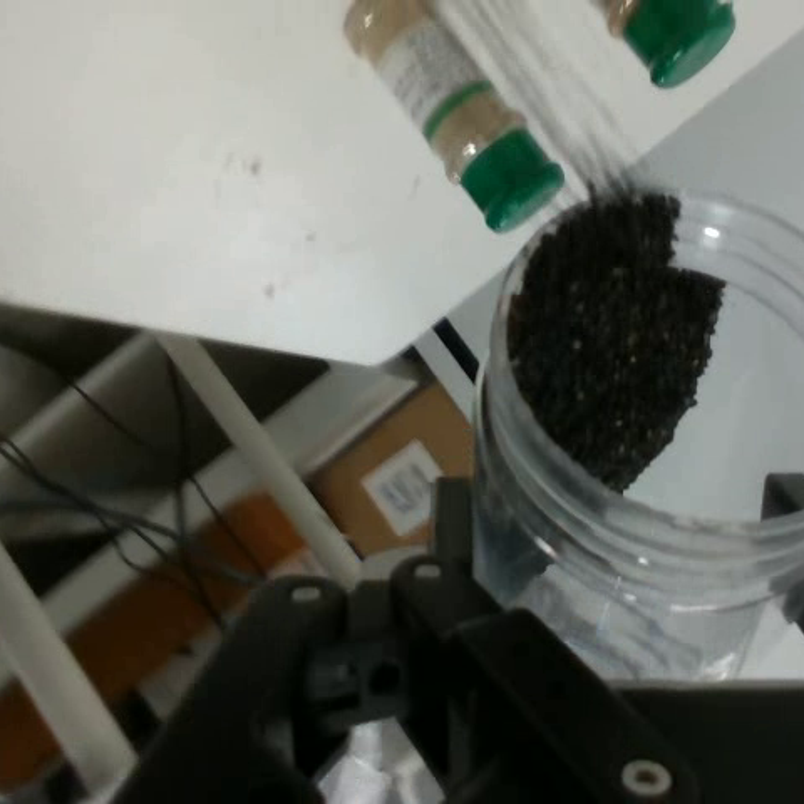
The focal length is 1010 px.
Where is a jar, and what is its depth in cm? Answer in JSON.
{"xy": [483, 141], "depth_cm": 38.1}
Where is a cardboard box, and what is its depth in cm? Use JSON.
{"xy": [374, 489], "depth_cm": 135.6}
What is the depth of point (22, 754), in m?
1.339
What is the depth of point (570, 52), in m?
0.555
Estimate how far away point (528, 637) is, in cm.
11.7
